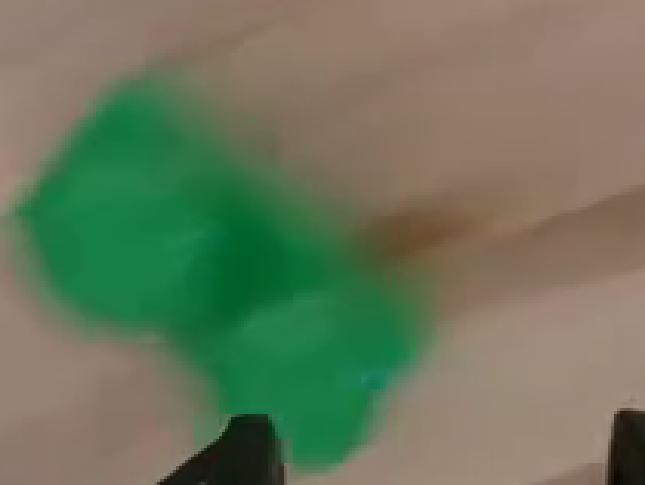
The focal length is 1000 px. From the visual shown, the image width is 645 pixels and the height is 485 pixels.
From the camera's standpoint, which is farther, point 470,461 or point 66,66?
point 470,461

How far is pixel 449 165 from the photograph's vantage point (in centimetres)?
17.3

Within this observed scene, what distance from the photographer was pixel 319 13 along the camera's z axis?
0.166 m

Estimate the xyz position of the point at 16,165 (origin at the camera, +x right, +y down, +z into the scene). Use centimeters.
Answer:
(-5.2, -1.3, 17.4)

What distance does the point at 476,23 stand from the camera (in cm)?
16.6

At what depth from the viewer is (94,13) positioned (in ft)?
0.545

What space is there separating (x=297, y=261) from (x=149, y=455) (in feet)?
0.162

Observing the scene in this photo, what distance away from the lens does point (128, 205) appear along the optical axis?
0.569ft

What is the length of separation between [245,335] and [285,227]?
0.071 feet

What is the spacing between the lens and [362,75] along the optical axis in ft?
0.553

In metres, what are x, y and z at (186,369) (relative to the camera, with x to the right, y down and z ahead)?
(-0.025, 0.024, 0.186)

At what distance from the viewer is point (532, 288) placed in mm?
180

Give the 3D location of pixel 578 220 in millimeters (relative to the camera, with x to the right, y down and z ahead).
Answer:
(45, -4, 176)

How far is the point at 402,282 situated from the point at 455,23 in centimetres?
4.6

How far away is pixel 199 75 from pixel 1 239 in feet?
0.152

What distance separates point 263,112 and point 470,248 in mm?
44

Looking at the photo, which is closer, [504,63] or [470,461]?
[504,63]

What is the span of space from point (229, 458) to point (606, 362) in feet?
0.371

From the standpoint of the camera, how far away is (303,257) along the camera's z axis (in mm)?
178

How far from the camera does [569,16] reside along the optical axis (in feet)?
0.542

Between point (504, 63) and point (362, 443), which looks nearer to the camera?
point (504, 63)
